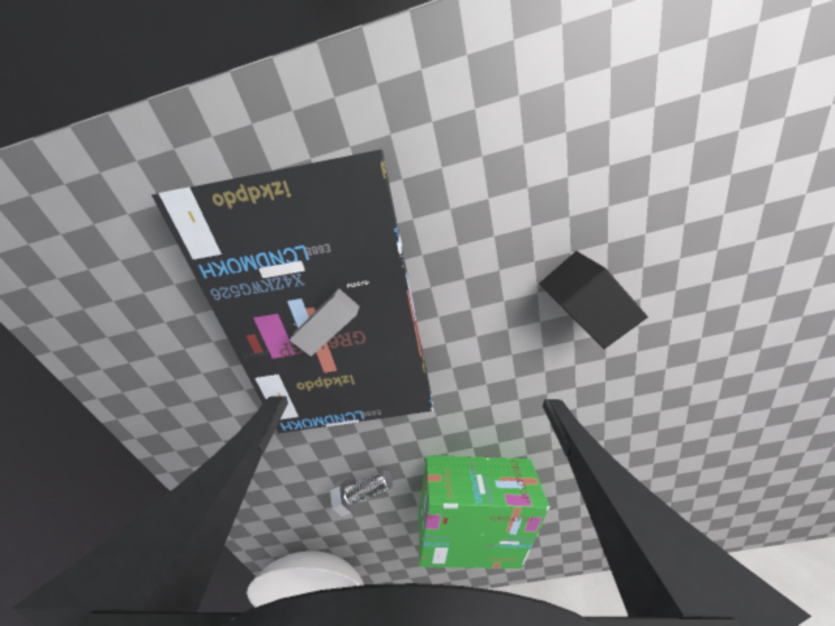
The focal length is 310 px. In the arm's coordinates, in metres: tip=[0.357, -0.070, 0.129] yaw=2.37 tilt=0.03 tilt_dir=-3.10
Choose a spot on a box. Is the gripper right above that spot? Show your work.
Box: pixel (479, 511)
Spot straight below the gripper: (413, 281)
Error right in the image ≈ 0.068 m
Error up in the image ≈ -0.220 m
Image right, in the arm's axes = (cos(yaw), sin(yaw)) = (cos(2.37), sin(2.37)) = (-0.717, 0.697)
Image up, in the arm's axes = (-sin(yaw), cos(yaw)) = (-0.697, -0.717)
Move = error right × image right + error up × image up = 0.068 × (-0.717, 0.697) + (-0.220) × (-0.697, -0.717) = (0.105, 0.205) m
New position = tip + move = (0.357, -0.070) + (0.105, 0.205) = (0.462, 0.135) m
Distance to move = √(0.105² + 0.205²) = 0.230 m
Lined up (within 0.02 m)? 0.230 ≥ 0.02, so no
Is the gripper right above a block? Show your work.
Block: pixel (325, 322)
Spot straight below the gripper: (413, 281)
Error right in the image ≈ -0.064 m
Error up in the image ≈ -0.018 m
Image right, in the arm's axes = (cos(yaw), sin(yaw)) = (cos(2.37), sin(2.37)) = (-0.717, 0.697)
Image up, in the arm's axes = (-sin(yaw), cos(yaw)) = (-0.697, -0.717)
Move = error right × image right + error up × image up = -0.064 × (-0.717, 0.697) + (-0.018) × (-0.697, -0.717) = (0.058, -0.032) m
New position = tip + move = (0.357, -0.070) + (0.058, -0.032) = (0.415, -0.102) m
Distance to move = √(0.058² + (-0.032)²) = 0.066 m
Lined up (within 0.02 m)? 0.066 ≥ 0.02, so no
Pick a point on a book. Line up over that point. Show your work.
Book: pixel (291, 269)
Spot straight below the gripper: (413, 281)
Error right in the image ≈ -0.087 m
Error up in the image ≈ 0.019 m
Image right, in the arm's axes = (cos(yaw), sin(yaw)) = (cos(2.37), sin(2.37)) = (-0.717, 0.697)
Image up, in the arm's axes = (-sin(yaw), cos(yaw)) = (-0.697, -0.717)
Move = error right × image right + error up × image up = -0.087 × (-0.717, 0.697) + 0.019 × (-0.697, -0.717) = (0.049, -0.074) m
New position = tip + move = (0.357, -0.070) + (0.049, -0.074) = (0.406, -0.144) m
Distance to move = √(0.049² + (-0.074)²) = 0.089 m
Lined up to begin with (within 0.02 m)? 0.089 ≥ 0.02, so no
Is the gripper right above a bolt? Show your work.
Bolt: pixel (359, 491)
Spot straight below the gripper: (413, 281)
Error right in the image ≈ -0.056 m
Error up in the image ≈ -0.238 m
Image right, in the arm's axes = (cos(yaw), sin(yaw)) = (cos(2.37), sin(2.37)) = (-0.717, 0.697)
Image up, in the arm's axes = (-sin(yaw), cos(yaw)) = (-0.697, -0.717)
Move = error right × image right + error up × image up = -0.056 × (-0.717, 0.697) + (-0.238) × (-0.697, -0.717) = (0.206, 0.132) m
New position = tip + move = (0.357, -0.070) + (0.206, 0.132) = (0.563, 0.062) m
Distance to move = √(0.206² + 0.132²) = 0.245 m
Lined up (within 0.02 m)? 0.245 ≥ 0.02, so no
